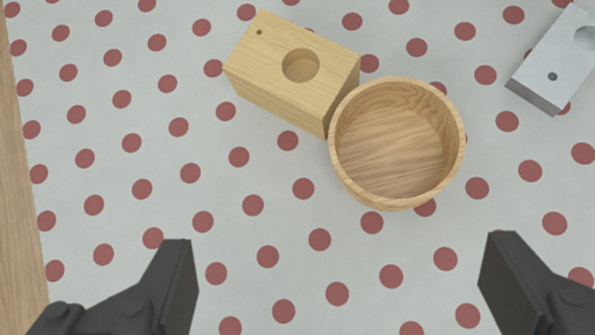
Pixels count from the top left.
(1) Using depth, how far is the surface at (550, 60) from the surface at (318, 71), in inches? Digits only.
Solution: 8
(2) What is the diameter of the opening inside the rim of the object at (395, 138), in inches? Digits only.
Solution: 4
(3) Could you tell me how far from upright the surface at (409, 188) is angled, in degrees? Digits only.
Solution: 90
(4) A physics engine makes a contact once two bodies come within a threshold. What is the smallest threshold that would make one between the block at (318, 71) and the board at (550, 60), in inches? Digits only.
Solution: 5
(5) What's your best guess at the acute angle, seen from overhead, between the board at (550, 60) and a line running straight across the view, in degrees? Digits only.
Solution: 50
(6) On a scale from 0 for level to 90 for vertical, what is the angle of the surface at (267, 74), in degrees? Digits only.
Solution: 0
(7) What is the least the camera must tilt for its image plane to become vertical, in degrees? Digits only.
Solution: 75
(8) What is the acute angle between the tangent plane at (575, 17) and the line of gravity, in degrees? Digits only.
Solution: 90
